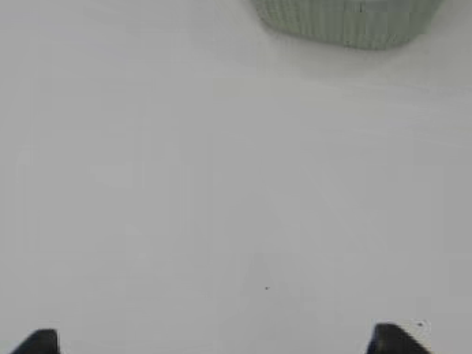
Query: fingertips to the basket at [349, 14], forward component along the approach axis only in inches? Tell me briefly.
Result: 13.7 inches.
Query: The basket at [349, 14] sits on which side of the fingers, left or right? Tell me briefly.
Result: right
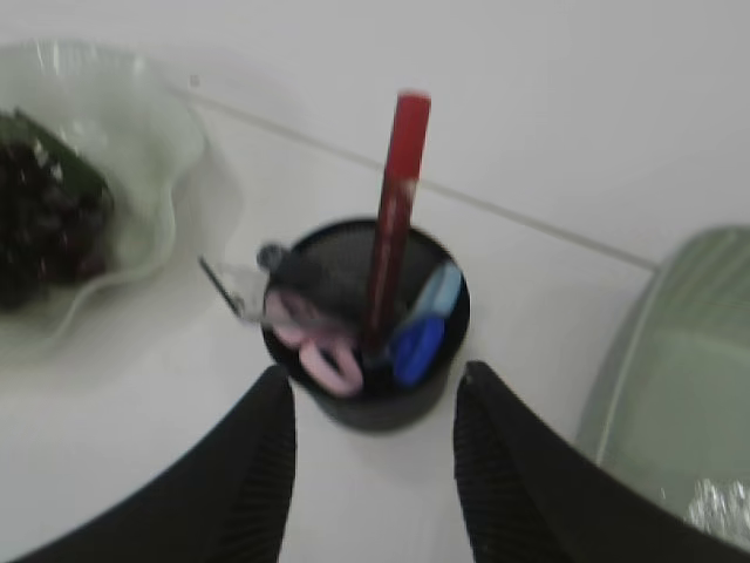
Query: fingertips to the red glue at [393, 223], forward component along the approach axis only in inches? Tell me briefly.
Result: 3.2 inches.
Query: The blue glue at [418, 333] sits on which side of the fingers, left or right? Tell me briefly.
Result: right
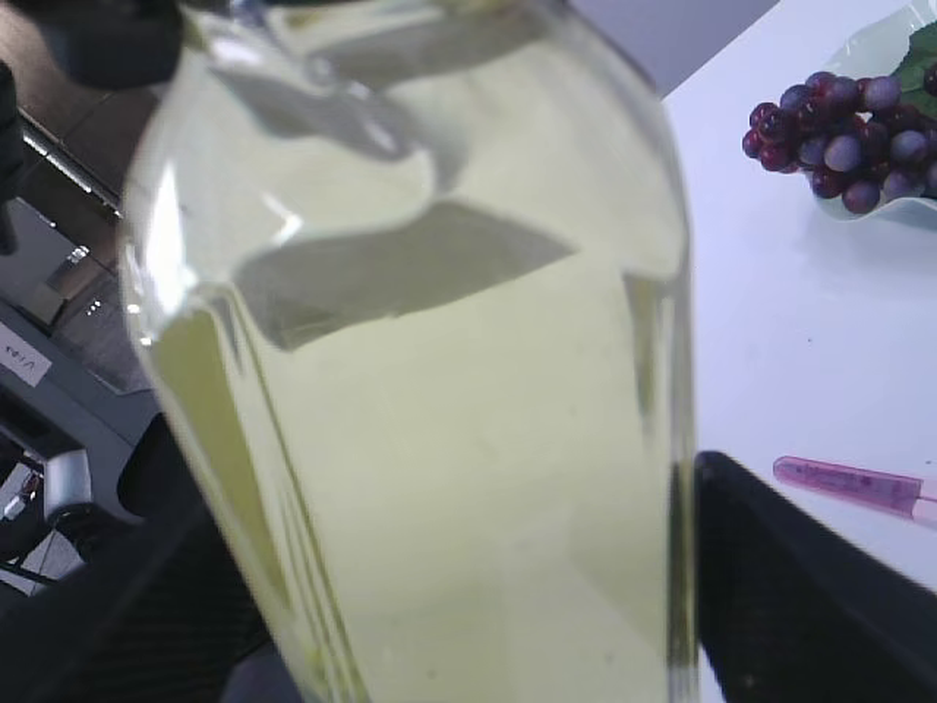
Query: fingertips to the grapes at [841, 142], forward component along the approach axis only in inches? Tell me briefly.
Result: 10.9 inches.
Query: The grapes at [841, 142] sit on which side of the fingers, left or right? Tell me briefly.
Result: right
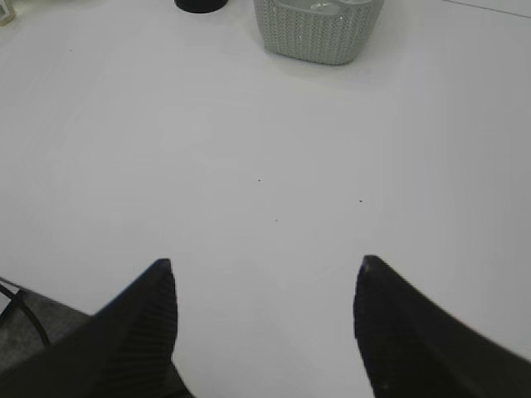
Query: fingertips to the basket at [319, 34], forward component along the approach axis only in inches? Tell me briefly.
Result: 15.4 inches.
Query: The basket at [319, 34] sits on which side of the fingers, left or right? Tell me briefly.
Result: right
